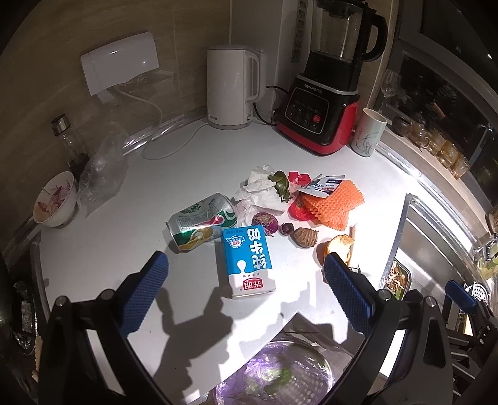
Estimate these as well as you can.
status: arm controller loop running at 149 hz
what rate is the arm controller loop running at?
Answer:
it's running at 149 hz.
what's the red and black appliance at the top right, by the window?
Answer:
a blender
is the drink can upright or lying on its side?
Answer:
the can is lying on its side.
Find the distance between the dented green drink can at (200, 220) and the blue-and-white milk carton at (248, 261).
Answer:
3.7 in
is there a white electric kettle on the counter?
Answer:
yes, there's a white kettle near the back of the counter.
